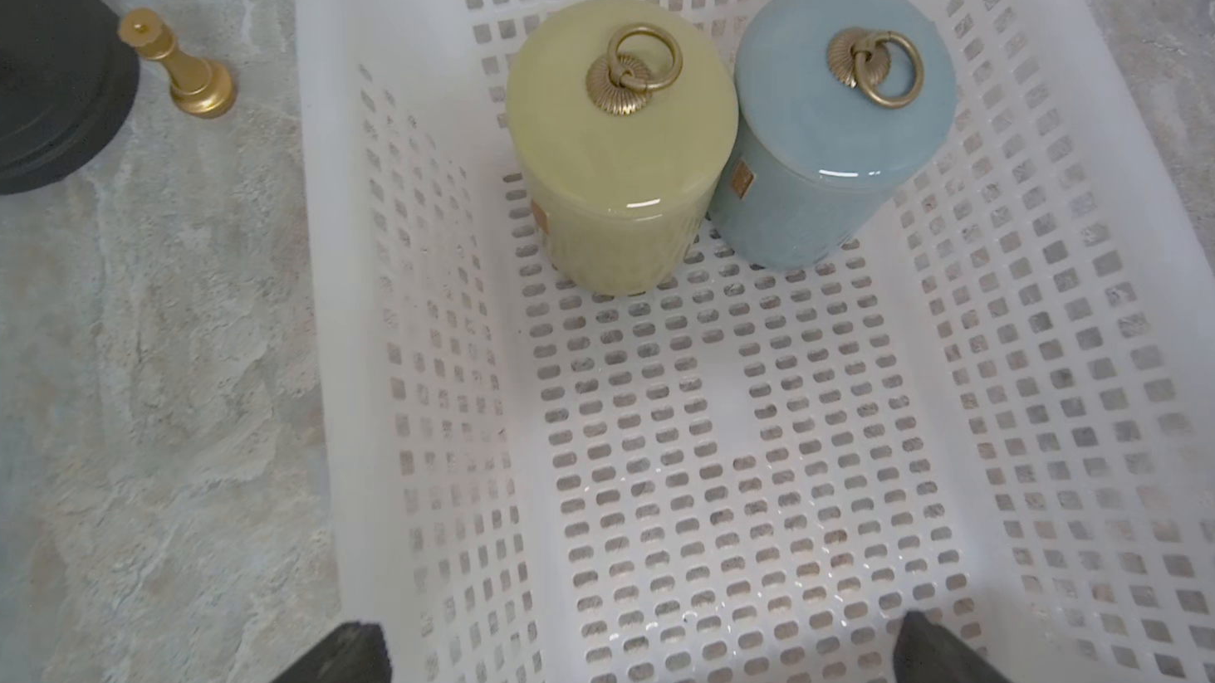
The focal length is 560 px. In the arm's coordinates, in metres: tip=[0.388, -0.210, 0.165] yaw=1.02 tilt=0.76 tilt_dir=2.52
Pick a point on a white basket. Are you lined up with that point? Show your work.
White basket: pixel (658, 495)
Going straight down, the gripper lands at: (622, 553)
Error right in the picture ≈ 0.015 m
Error up in the picture ≈ 0.023 m
Picture right, in the arm's axes = (cos(yaw), sin(yaw)) = (cos(1.02), sin(1.02)) = (0.523, 0.852)
Picture up, in the arm's axes = (-sin(yaw), cos(yaw)) = (-0.852, 0.523)
Move = error right * picture right + error up * picture up = 0.015 * (0.523, 0.852) + 0.023 * (-0.852, 0.523) = (-0.012, 0.025) m
Goal = tip + move = (0.388, -0.210) + (-0.012, 0.025) = (0.376, -0.185) m
Length of the move = sqrt((-0.012)^2 + 0.025^2) = 0.028 m
Lined up (within 0.02 m)? 0.028 >= 0.02, so no
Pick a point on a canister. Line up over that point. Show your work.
Canister: pixel (845, 69)
Going straight down, the gripper lands at: (622, 553)
Error right in the picture ≈ 0.070 m
Error up in the picture ≈ 0.151 m
Picture right, in the arm's axes = (cos(yaw), sin(yaw)) = (cos(1.02), sin(1.02)) = (0.523, 0.852)
Picture up, in the arm's axes = (-sin(yaw), cos(yaw)) = (-0.852, 0.523)
Move = error right * picture right + error up * picture up = 0.070 * (0.523, 0.852) + 0.151 * (-0.852, 0.523) = (-0.092, 0.139) m
Goal = tip + move = (0.388, -0.210) + (-0.092, 0.139) = (0.296, -0.071) m
Length of the move = sqrt((-0.092)^2 + 0.139^2) = 0.167 m
Lined up before the move (within 0.02 m)? 0.167 >= 0.02, so no
